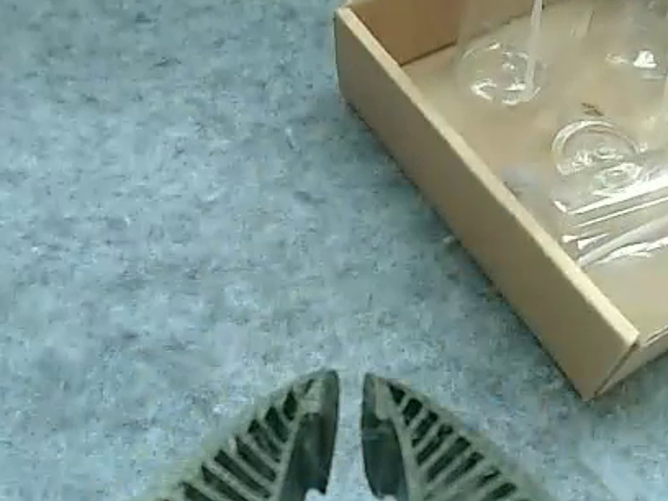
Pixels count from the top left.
Of the two, the spot at pixel (302, 179) and the box wall located at (467, 205), which one is farther back? Answer in JSON.
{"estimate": "spot at pixel (302, 179)"}
Work out how far the spot at pixel (488, 352) is from the camera's viewpoint. Report lengths in millimeters. Answer in JSON.
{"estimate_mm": 231}
What depth would a depth sensor at the camera report for the spot at pixel (506, 361), in millimeters? Answer in JSON.
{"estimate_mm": 230}
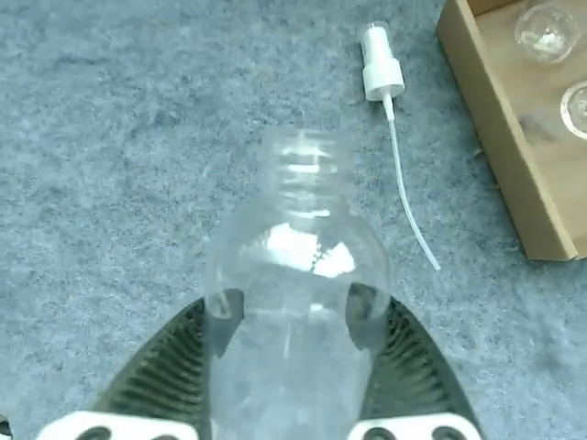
Work out how far the spot at pixel (141, 240) is from the camera's viewpoint. Report lengths in millimeters. Answer in JSON.
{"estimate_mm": 256}
What depth would a depth sensor at the camera report for the spot at pixel (312, 91), in millimeters? Answer in JSON.
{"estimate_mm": 258}
